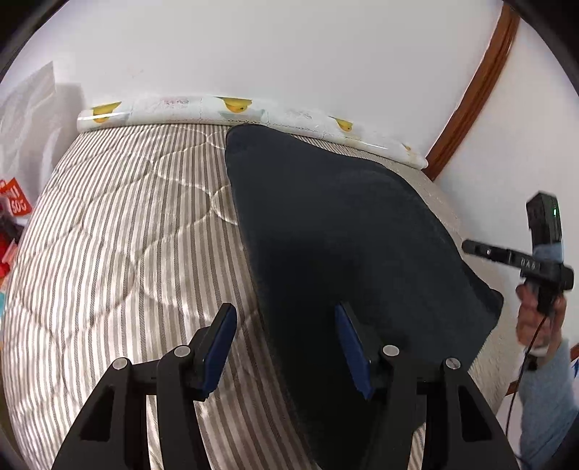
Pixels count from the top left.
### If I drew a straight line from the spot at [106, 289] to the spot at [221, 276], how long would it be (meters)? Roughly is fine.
About 0.10 meters

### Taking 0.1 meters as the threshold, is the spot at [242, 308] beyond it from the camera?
Yes

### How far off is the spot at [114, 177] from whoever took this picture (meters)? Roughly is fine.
About 0.20 meters

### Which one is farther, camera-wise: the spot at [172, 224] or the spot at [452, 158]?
The spot at [452, 158]

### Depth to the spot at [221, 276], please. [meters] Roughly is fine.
About 0.18 meters

